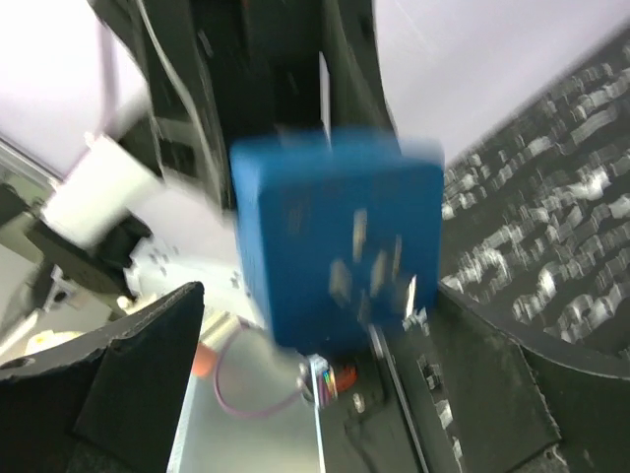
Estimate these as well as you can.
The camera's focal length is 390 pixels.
In the depth comparison of the surface at (x=538, y=131) and the surface at (x=531, y=355), the closer one is the surface at (x=531, y=355).
Out of the surface at (x=370, y=38) and the surface at (x=373, y=443), closest to the camera is the surface at (x=370, y=38).
The direct distance between the surface at (x=295, y=415) and the surface at (x=370, y=38) works out to 53.2 centimeters.
The distance between the lens and the surface at (x=322, y=150) is 11.2 centimeters.
The z-distance from the camera to the surface at (x=229, y=440) is 64.3 centimeters.
The depth at the surface at (x=295, y=415) is 57.0 centimeters.
